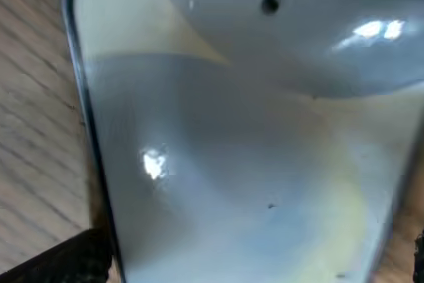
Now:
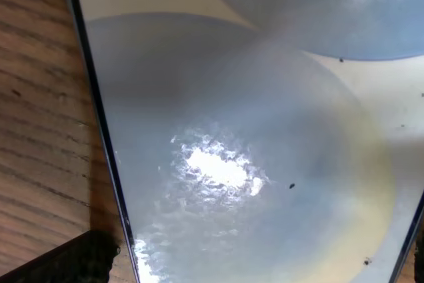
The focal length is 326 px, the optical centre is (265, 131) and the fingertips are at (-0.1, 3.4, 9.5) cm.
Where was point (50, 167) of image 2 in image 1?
[50, 172]
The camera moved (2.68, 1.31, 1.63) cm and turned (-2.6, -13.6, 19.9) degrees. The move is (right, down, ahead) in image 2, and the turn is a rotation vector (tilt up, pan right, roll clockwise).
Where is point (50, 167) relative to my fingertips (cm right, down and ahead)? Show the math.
Match in image 1: (50, 172)
Lens distortion: small
With the camera's turn undone = (50, 172) rotated by (2.6, 13.6, -19.9) degrees = (168, 204)
Shift in x = 168 − 50 = 118 px
Pixels from centre = 168 − 265 = -97 px
Depth = (focal length × move right − pixels from centre × move ahead) ÷ shift = (326 × 2.68 − (-97) × 1.63) ÷ 118 = (873.68 − (-158.11)) ÷ 118 = 1031.79 ÷ 118 = 8.7 cm
Right of the camera = (x − centre x) × depth ÷ focal length = (50 − 265) × 8.7 ÷ 326 = -5.7 cm
Down from the camera = (y − centre y) × depth ÷ focal length = (167 − 131) × 8.7 ÷ 326 = 1.0 cm
From the fingertips = (right, down, depth) − fingertips = (-5.7, 1.0, 8.7) − (-0.1, 3.4, 9.5) = (-5.6, -2.4, -0.8) cm
If I closed now, would that point be between the fingertips? no
